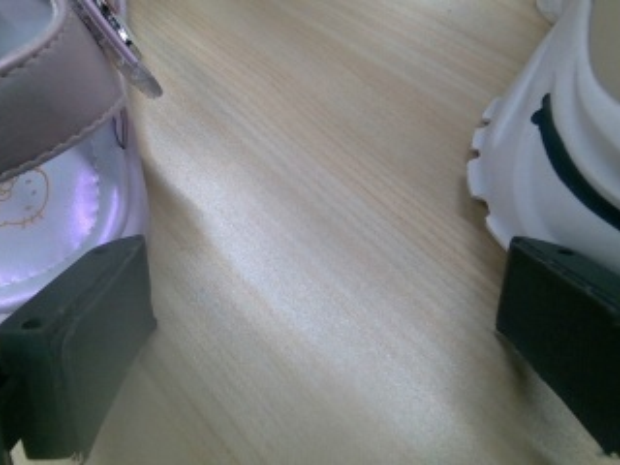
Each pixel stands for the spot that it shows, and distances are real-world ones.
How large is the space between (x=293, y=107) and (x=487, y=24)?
0.081 m

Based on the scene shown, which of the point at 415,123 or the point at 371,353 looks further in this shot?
the point at 415,123

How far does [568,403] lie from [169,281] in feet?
0.284

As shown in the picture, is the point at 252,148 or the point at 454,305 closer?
the point at 454,305

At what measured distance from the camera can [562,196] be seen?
82mm

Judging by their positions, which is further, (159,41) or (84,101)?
(159,41)

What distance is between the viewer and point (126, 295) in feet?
0.249

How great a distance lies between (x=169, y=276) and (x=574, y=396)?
87 millimetres

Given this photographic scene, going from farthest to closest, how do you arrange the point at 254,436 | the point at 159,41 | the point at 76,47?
the point at 159,41, the point at 254,436, the point at 76,47

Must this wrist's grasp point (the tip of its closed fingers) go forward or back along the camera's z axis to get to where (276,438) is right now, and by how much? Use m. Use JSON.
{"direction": "back", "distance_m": 0.023}

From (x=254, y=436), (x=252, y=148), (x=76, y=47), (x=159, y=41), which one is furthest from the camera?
(x=159, y=41)

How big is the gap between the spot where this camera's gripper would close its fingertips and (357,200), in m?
0.019

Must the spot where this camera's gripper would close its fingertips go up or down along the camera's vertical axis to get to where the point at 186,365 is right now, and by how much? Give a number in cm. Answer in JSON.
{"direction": "down", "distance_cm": 2.4}

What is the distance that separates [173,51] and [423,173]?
3.74 inches

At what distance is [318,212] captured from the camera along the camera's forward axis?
11.6 centimetres

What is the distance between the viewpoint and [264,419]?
9.1 cm

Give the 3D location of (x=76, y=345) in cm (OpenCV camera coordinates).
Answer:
(-3.3, 1.6, 5.8)

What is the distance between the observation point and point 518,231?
3.58 inches

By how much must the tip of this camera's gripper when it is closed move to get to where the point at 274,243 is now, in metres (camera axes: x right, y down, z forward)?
(-0.012, -0.004, -0.002)

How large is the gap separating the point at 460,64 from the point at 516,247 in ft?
0.285

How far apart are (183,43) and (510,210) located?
12.0cm

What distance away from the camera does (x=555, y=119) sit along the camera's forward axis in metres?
0.084

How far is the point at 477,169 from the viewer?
0.357ft

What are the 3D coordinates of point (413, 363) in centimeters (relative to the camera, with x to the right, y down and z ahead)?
(2.4, 3.0, 9.8)

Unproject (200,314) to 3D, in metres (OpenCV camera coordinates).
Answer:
(-0.027, 0.020, 0.101)

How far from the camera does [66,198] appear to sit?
0.297 feet

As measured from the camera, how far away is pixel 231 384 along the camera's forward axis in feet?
0.308
